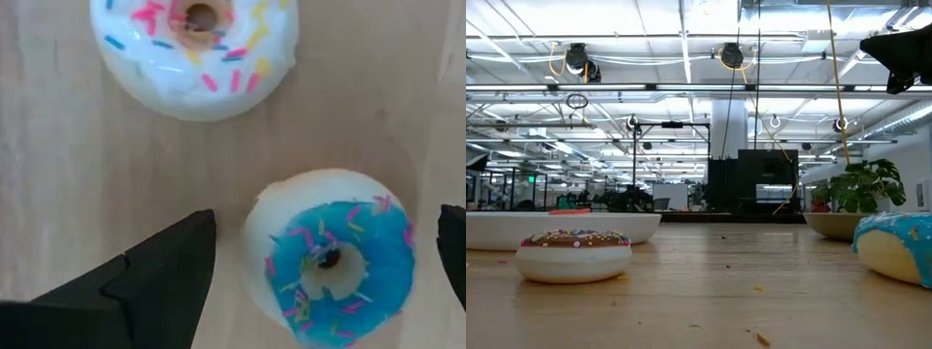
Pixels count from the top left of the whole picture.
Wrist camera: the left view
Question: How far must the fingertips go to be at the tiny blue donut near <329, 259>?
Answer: 1.3 centimetres from the fingertips.

